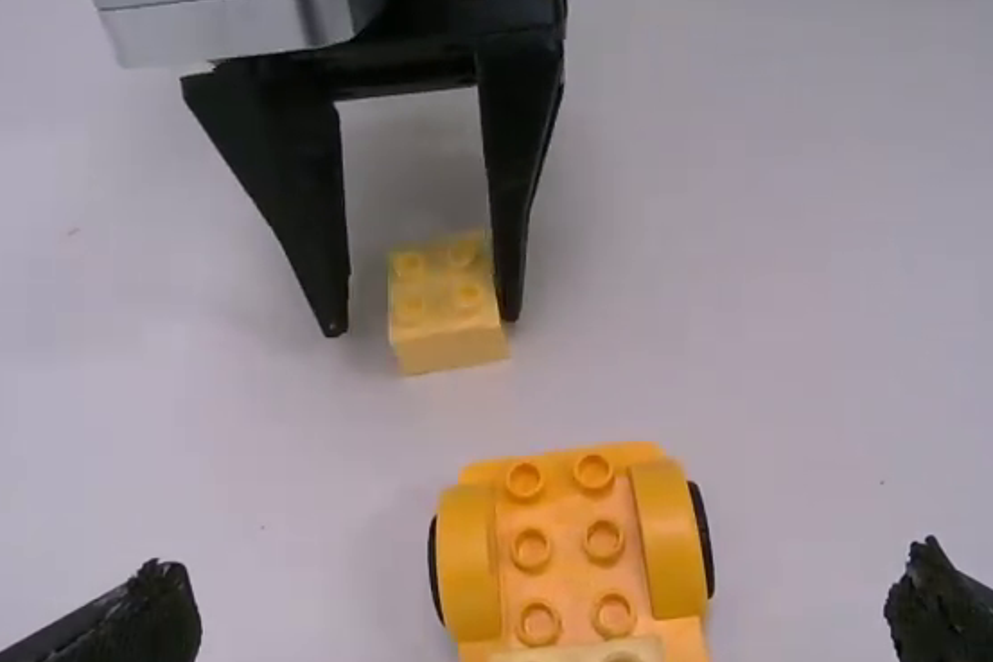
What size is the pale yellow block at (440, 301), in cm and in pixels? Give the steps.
Actual span: about 3.8 cm
Edge pixels: (430, 244), (453, 367)
Apparent span = sqrt((453 - 430)^2 + (367 - 244)^2) = 125 px
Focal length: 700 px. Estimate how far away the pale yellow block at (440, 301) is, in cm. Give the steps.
Distance from the camera = focal length * actual span / apparent span = 700 * 3.8 / 125 = 21.3 cm
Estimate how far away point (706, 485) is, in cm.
18.3
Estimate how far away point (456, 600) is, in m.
0.145
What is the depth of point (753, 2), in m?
0.299
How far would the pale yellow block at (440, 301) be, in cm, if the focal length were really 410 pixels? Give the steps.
Distance from the camera = focal length * actual span / apparent span = 410 * 3.8 / 125 = 12.5 cm
